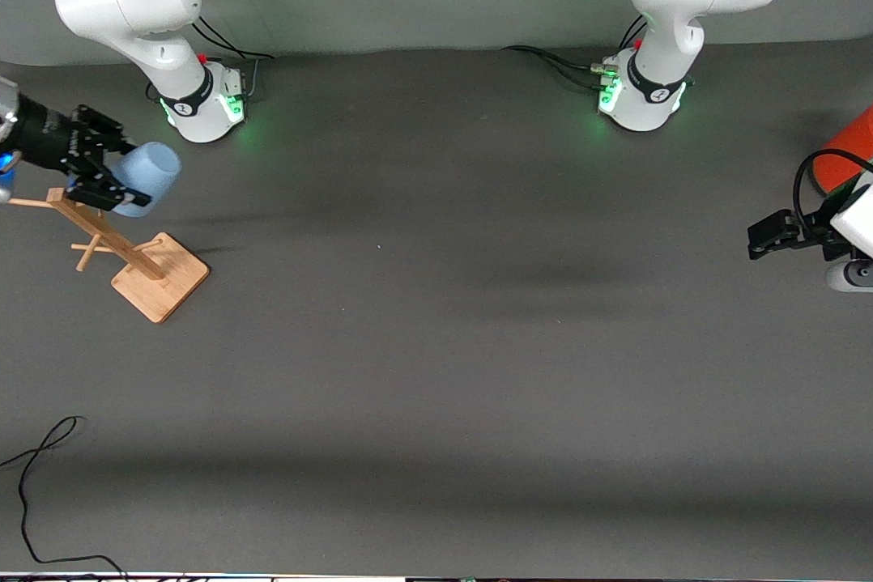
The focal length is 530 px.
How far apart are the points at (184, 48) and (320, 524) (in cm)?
97.1
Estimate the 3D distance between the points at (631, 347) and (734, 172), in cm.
48.7
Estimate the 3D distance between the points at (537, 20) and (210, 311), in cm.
101.9
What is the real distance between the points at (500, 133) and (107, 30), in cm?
81.9
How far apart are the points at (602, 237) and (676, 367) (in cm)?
30.3
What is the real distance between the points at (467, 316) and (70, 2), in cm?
91.8
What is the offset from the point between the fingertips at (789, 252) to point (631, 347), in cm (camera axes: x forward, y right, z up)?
38.5, -3.6, -16.0
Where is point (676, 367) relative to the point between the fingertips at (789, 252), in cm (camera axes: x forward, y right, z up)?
37.0, 4.6, -19.7
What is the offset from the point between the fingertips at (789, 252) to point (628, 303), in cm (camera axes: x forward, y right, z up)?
41.9, -2.6, -7.3
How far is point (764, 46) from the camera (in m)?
1.29
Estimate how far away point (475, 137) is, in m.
1.24
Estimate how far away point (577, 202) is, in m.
1.17
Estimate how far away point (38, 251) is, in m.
1.19
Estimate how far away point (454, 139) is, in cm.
123.1
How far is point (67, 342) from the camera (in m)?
1.10
